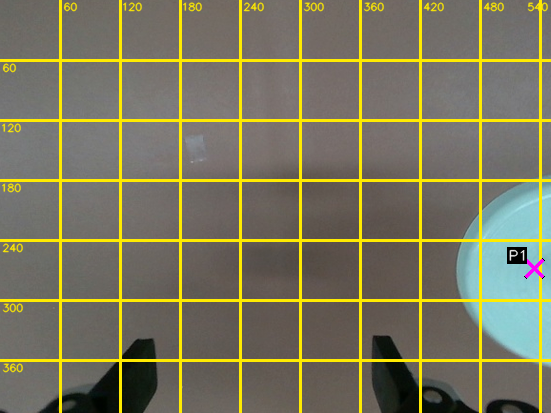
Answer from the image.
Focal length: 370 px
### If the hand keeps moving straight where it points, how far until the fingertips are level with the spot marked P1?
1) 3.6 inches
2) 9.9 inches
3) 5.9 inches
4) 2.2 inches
3) 5.9 inches

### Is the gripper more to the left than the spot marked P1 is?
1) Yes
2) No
1) Yes

